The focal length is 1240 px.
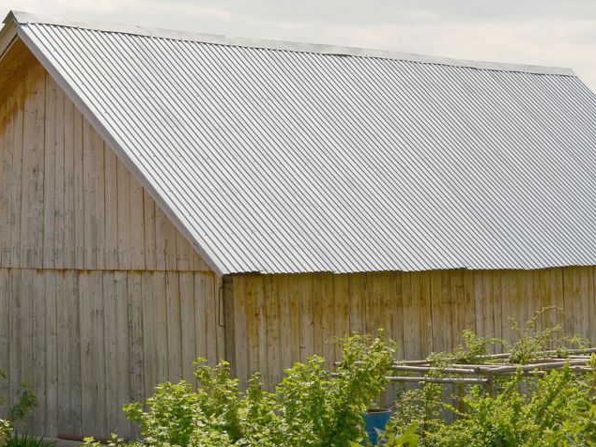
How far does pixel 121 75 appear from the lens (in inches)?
622

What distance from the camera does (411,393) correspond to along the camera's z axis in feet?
41.2

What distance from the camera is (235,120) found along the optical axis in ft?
53.6

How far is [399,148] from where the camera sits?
1807 cm

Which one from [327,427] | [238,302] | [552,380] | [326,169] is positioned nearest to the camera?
[327,427]

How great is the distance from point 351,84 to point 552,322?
15.7 ft

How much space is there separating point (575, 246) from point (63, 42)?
25.9ft

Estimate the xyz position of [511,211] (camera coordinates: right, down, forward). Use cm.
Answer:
(311, -17, 1806)

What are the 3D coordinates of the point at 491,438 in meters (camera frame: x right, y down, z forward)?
(1.49, 1.65, 9.59)

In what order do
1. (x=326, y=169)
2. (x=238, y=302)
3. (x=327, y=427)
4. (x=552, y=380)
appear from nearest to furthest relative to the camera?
1. (x=327, y=427)
2. (x=552, y=380)
3. (x=238, y=302)
4. (x=326, y=169)

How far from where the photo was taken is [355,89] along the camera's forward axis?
1913 cm

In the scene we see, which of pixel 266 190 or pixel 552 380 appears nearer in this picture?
pixel 552 380

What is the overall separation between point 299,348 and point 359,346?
534 cm

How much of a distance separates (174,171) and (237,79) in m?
3.50

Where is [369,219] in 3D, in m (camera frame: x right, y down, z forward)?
(0.91, -0.05, 15.83)

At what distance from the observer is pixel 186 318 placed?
1423 cm

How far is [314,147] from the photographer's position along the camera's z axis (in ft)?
55.2

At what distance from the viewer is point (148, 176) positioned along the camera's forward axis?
13.9 meters

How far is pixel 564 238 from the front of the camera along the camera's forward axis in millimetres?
18138

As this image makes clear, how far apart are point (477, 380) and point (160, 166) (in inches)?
176

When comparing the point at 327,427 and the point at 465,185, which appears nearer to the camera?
the point at 327,427

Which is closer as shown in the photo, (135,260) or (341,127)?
(135,260)

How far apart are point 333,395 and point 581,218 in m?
11.6
